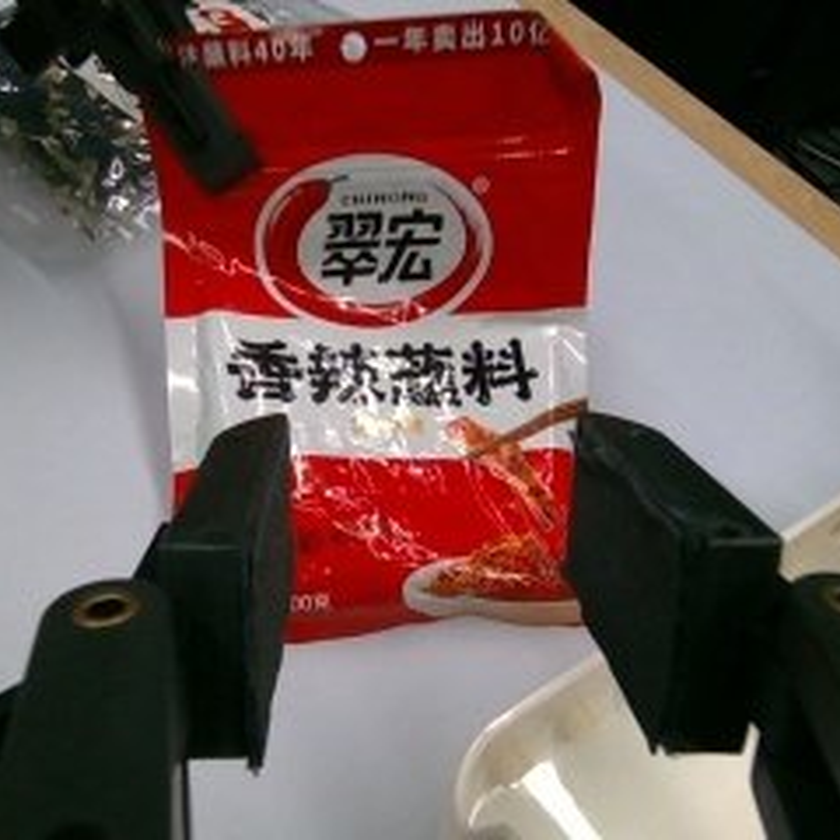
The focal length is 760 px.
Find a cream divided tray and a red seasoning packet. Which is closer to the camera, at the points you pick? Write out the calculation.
Cream divided tray: at (561, 778), depth ≈ 22.5 cm
Red seasoning packet: at (379, 271), depth ≈ 26.6 cm
Depths: 22.5 < 26.6
Closer to the camera: cream divided tray
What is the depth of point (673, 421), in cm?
31.9
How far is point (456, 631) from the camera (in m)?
0.25
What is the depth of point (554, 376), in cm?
27.1
